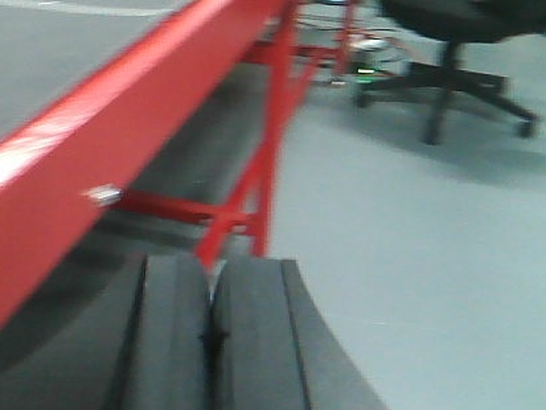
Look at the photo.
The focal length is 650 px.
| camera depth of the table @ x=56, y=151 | 401 mm |
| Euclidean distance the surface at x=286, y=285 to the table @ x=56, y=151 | 325 mm |
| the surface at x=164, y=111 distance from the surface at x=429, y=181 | 1785 mm |
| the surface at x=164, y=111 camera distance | 601 mm |
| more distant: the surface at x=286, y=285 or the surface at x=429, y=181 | The surface at x=429, y=181 |
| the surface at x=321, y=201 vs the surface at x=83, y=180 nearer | The surface at x=83, y=180 |
